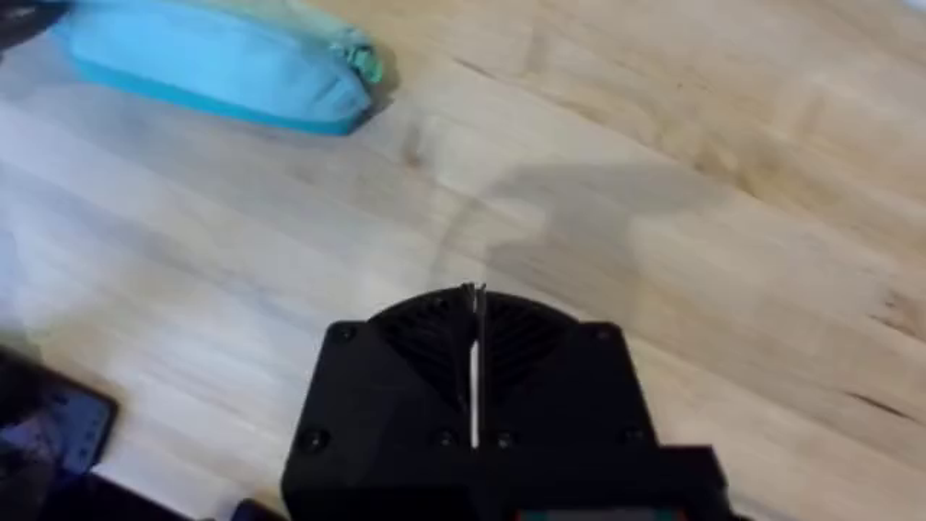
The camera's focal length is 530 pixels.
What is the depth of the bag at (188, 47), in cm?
35.0
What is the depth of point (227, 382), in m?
0.441
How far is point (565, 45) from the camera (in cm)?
39.6
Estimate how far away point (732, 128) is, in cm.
39.5
